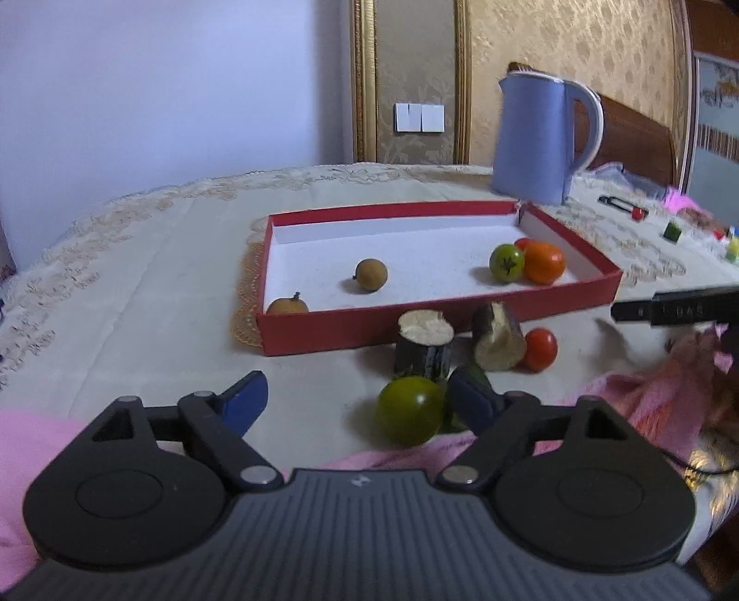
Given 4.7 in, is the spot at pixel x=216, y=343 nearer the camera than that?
no
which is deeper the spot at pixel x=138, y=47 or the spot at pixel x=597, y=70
the spot at pixel x=597, y=70
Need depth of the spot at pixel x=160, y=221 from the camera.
18.3 in
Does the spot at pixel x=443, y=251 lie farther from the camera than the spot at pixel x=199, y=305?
yes
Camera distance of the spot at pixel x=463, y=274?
12.2 in
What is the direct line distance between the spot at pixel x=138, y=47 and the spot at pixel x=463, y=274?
41.1 in
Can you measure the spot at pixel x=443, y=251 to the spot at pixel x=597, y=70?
67.0 in
